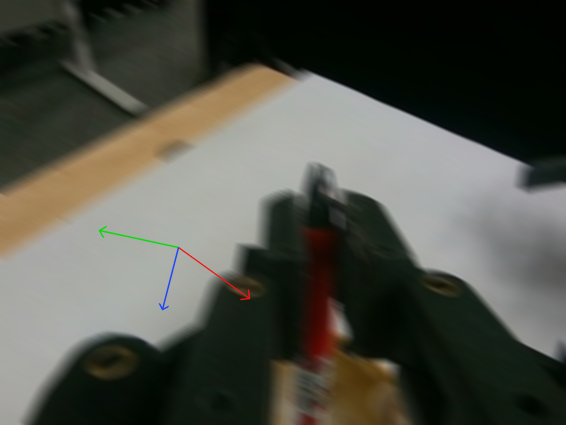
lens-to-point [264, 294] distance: 0.070 metres
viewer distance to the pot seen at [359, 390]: 0.217 metres
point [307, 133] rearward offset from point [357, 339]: 0.390 metres
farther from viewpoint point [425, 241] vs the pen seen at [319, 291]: point [425, 241]
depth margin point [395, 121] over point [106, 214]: 0.158 metres
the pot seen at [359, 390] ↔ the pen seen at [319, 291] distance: 0.145 metres
